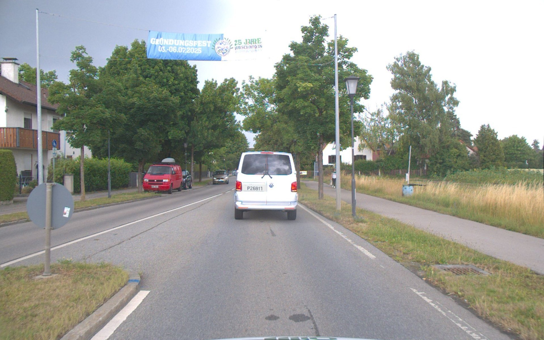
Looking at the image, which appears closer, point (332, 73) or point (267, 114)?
point (332, 73)

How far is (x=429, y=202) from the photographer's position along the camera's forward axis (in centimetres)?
1966

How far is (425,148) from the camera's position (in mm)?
61435

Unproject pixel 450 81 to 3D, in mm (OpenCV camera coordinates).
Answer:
(23965, -11319, 63109)

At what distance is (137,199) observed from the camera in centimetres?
2388

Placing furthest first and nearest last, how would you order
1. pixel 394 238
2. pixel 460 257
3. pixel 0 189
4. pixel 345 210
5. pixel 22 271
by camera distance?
pixel 0 189
pixel 345 210
pixel 394 238
pixel 460 257
pixel 22 271

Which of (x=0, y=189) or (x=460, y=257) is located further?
(x=0, y=189)

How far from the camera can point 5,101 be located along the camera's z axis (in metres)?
29.6

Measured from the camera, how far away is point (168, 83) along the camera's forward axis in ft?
139

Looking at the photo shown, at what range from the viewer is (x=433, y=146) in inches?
2520

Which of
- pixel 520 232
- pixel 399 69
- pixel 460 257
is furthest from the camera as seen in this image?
pixel 399 69

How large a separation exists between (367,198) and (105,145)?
14419 millimetres

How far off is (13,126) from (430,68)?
54136 millimetres

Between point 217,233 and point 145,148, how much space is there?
609 inches

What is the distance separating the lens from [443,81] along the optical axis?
6273 centimetres

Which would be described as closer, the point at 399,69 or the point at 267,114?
the point at 267,114

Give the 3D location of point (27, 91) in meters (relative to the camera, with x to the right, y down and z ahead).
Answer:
(-18.60, -5.36, 34.11)

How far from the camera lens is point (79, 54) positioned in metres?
19.6

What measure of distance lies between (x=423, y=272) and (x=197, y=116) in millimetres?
42115

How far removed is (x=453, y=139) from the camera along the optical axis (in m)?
62.9

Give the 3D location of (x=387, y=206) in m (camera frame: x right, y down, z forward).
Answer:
(4.83, 1.62, 19.99)

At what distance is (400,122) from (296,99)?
45.1 metres

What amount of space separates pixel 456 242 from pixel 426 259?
215 cm
